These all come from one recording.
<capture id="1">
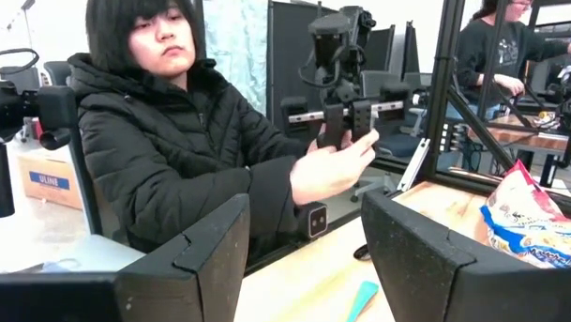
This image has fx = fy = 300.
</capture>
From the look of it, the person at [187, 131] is 56 cm from the camera.
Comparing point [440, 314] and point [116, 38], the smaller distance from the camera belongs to point [440, 314].
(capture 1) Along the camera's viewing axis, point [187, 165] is 54 cm out.
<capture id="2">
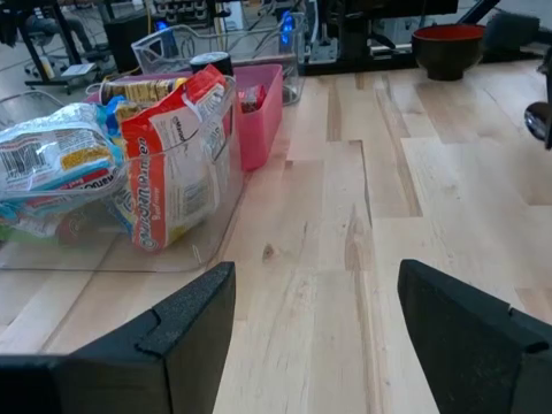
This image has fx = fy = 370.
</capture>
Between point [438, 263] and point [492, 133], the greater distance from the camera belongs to point [492, 133].
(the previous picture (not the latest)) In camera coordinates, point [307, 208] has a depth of 47 cm.
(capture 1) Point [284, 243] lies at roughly 49 cm from the camera.
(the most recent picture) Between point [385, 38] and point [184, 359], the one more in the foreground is point [184, 359].
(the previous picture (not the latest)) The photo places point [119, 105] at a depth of 49 cm.
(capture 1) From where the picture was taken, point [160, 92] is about 52 cm away.
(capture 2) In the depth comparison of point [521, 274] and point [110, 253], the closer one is point [521, 274].
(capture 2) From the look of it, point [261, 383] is 21 cm from the camera.
